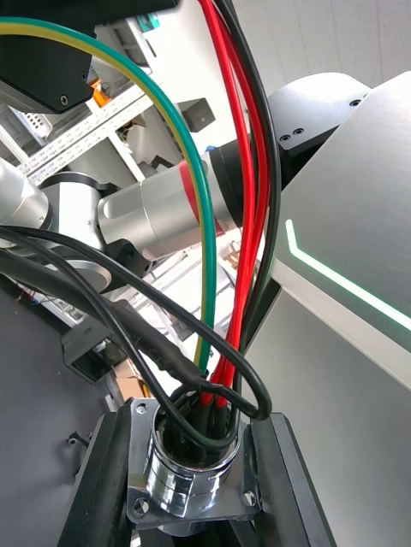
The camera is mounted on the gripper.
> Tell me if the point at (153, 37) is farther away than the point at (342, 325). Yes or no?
yes
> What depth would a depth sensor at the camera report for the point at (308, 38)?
I'd estimate 7.5 feet.
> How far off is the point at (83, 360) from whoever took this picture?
I'd estimate 8.6 feet.
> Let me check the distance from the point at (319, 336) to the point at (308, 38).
Just about 9.1 feet.
